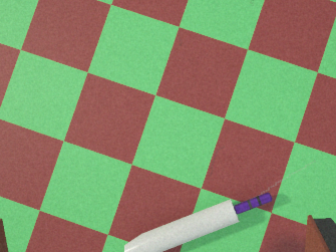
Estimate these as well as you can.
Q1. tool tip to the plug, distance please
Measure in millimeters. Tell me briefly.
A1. I estimate 44 mm.

